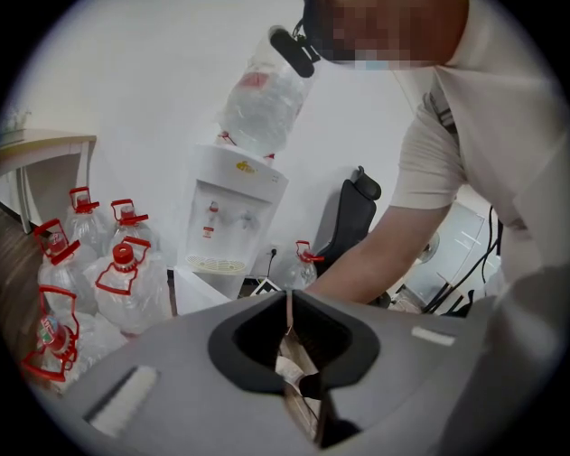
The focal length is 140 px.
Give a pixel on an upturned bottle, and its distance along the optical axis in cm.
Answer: <258, 105>, 32 cm
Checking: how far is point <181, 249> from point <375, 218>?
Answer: about 147 cm
